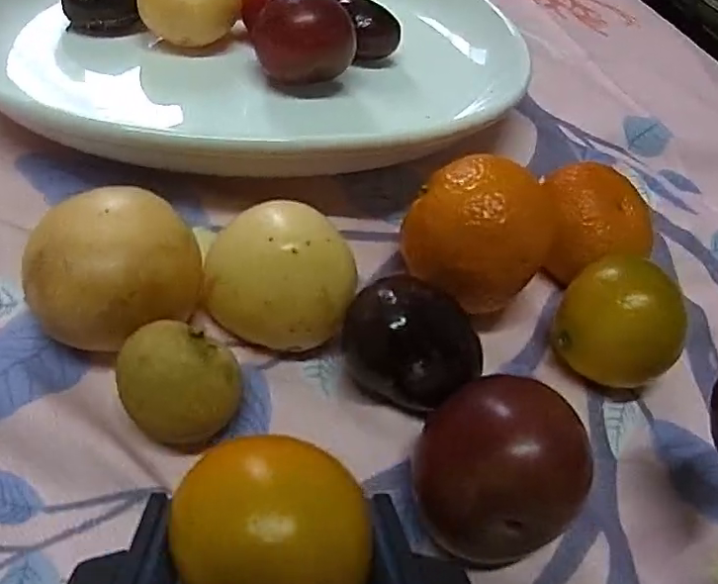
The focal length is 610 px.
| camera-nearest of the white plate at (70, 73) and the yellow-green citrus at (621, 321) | yellow-green citrus |
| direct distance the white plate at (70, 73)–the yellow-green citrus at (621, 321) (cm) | 22 |
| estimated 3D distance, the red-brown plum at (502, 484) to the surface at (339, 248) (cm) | 7 |
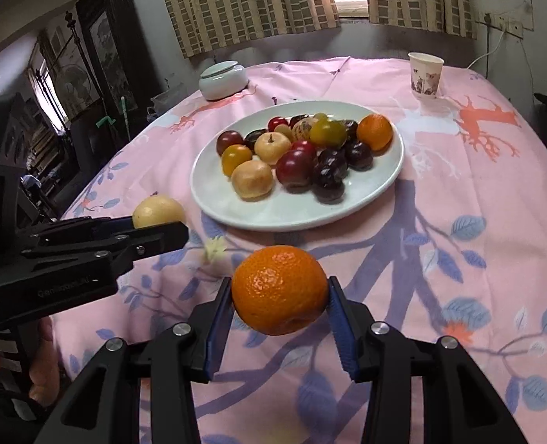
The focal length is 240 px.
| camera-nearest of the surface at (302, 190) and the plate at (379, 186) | plate at (379, 186) |
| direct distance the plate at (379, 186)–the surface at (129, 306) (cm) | 27 |
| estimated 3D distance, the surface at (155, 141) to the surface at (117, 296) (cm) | 40 |
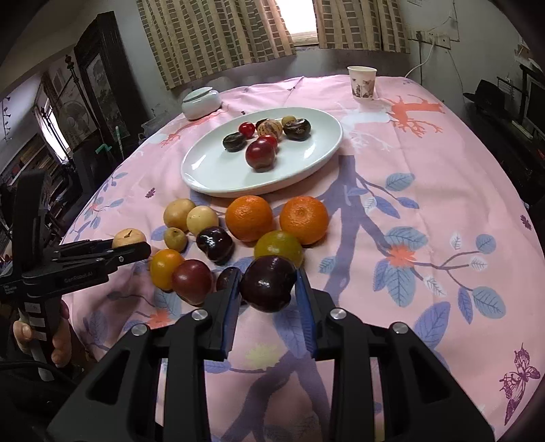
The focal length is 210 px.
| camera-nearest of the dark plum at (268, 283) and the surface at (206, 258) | dark plum at (268, 283) |
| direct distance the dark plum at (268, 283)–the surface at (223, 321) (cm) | 4 |
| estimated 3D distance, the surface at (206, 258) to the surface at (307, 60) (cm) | 121 |
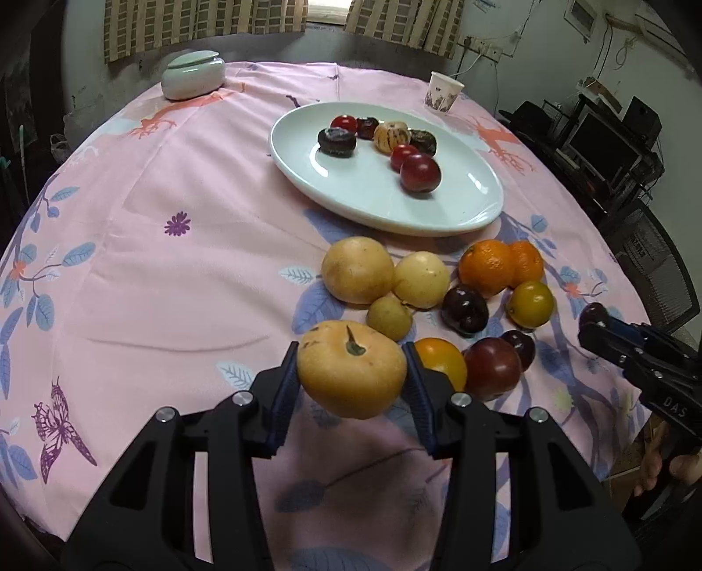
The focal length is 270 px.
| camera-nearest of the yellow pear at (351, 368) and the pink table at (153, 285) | yellow pear |
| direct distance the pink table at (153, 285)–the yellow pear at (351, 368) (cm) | 15 |
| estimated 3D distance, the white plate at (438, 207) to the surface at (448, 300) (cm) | 12 |
